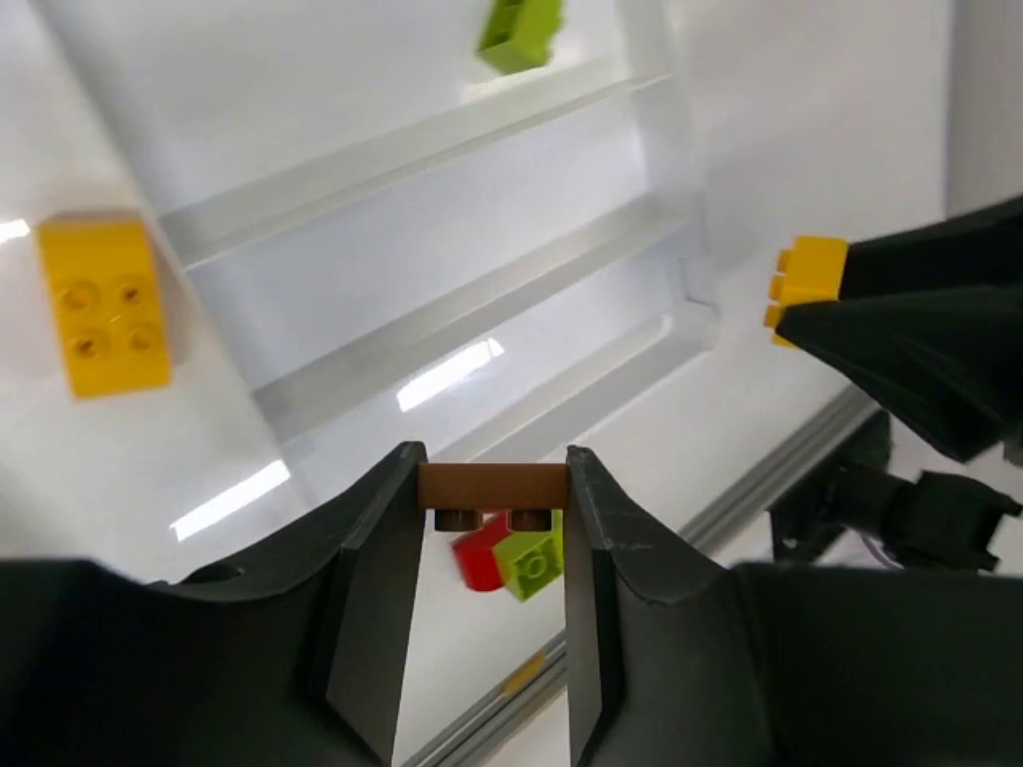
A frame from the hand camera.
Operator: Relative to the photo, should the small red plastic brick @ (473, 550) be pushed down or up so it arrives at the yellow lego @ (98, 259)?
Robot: up
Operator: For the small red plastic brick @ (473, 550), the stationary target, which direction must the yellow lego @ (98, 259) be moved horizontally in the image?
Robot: right
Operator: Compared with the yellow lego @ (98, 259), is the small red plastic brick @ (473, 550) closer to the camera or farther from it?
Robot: farther
